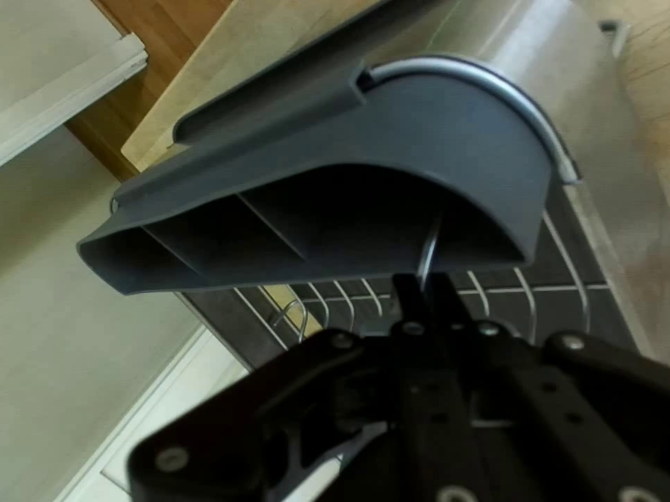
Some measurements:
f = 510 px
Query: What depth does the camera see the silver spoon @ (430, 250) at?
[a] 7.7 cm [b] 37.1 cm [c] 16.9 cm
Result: c
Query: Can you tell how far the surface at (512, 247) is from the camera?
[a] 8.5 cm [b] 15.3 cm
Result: b
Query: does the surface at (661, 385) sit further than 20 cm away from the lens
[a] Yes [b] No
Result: b
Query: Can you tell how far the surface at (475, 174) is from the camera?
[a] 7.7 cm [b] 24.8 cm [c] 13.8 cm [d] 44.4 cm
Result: c
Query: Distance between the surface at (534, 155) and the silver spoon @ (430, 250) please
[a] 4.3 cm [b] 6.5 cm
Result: a
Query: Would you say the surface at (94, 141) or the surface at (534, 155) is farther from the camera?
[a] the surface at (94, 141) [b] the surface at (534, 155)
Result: a
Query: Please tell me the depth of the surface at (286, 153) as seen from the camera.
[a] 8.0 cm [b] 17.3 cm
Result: b
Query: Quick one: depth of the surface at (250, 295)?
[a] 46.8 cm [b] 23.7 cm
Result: a
